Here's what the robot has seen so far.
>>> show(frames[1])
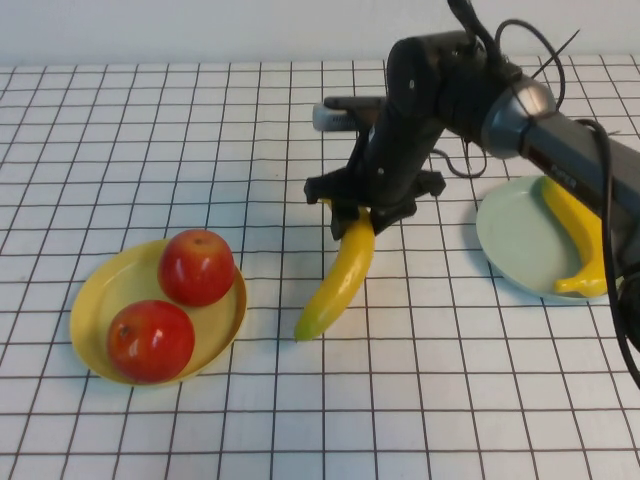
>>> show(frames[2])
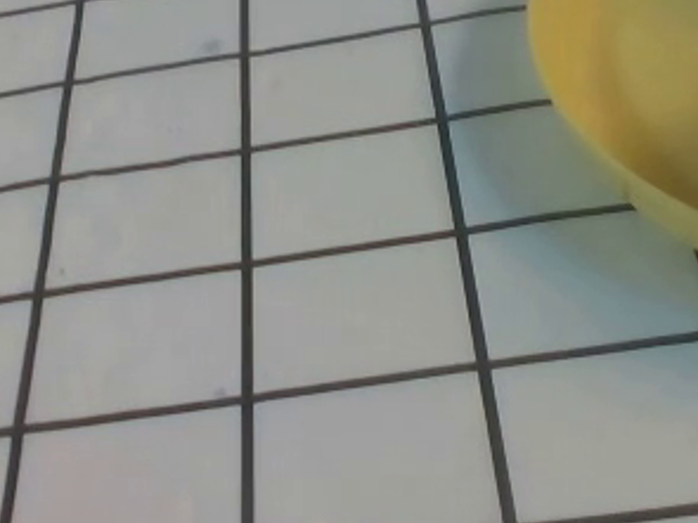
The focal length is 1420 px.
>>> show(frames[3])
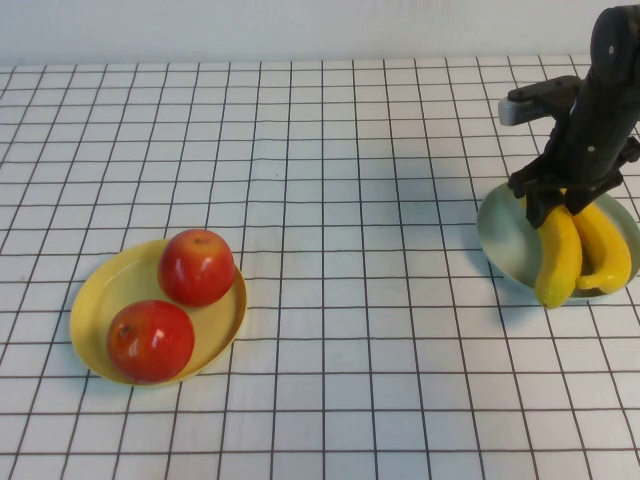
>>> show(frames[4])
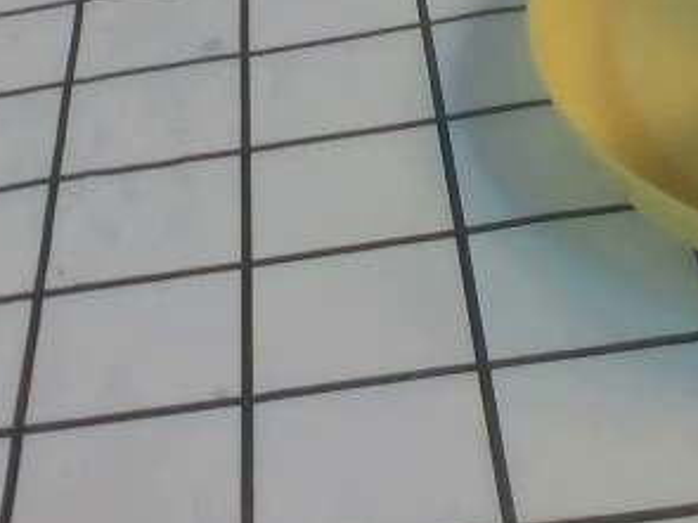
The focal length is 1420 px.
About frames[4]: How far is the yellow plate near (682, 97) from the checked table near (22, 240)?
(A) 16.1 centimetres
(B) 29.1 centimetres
A
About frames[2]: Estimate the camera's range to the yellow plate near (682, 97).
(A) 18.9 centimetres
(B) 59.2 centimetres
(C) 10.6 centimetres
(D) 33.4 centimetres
D
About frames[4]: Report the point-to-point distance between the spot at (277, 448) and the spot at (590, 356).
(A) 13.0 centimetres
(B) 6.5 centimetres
B
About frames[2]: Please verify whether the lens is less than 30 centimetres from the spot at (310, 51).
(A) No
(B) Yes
A
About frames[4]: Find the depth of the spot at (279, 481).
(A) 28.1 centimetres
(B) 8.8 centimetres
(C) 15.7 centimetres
A
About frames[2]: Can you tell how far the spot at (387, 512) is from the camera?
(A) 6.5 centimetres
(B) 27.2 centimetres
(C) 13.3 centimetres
B
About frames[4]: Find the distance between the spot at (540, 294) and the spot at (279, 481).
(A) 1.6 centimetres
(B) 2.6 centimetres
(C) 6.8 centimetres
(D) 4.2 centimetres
C
